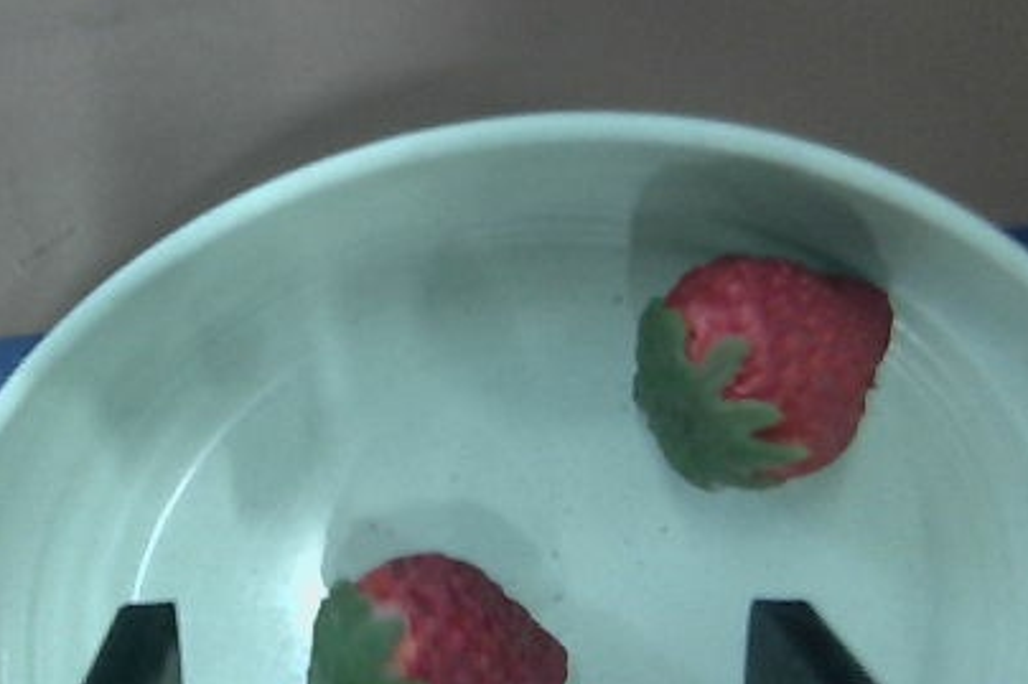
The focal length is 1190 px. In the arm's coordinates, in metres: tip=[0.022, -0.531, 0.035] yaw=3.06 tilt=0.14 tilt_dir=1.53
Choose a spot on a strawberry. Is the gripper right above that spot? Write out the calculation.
Strawberry: pixel (428, 667)
Where the gripper would land: (459, 586)
Error right in the picture ≈ -0.004 m
Error up in the picture ≈ -0.008 m
Picture right, in the arm's axes = (cos(yaw), sin(yaw)) = (cos(3.06), sin(3.06)) = (-0.997, 0.082)
Picture up, in the arm's axes = (-sin(yaw), cos(yaw)) = (-0.082, -0.997)
Move = error right × picture right + error up × picture up = -0.004 × (-0.997, 0.082) + (-0.008) × (-0.082, -0.997) = (0.005, 0.008) m
Target = tip + move = (0.022, -0.531) + (0.005, 0.008) = (0.027, -0.523) m
Distance to move = √(0.005² + 0.008²) = 0.009 m
Lined up (within 0.02 m)? 0.009 < 0.02, so yes
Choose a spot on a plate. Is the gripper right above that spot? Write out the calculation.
Plate: pixel (367, 362)
Where the gripper would land: (459, 586)
Error right in the picture ≈ -0.012 m
Error up in the picture ≈ 0.030 m
Picture right, in the arm's axes = (cos(yaw), sin(yaw)) = (cos(3.06), sin(3.06)) = (-0.997, 0.082)
Picture up, in the arm's axes = (-sin(yaw), cos(yaw)) = (-0.082, -0.997)
Move = error right × picture right + error up × picture up = -0.012 × (-0.997, 0.082) + 0.030 × (-0.082, -0.997) = (0.010, -0.031) m
Target = tip + move = (0.022, -0.531) + (0.010, -0.031) = (0.032, -0.562) m
Distance to move = √(0.010² + (-0.031)²) = 0.033 m
Lined up (within 0.02 m)? 0.033 ≥ 0.02, so no
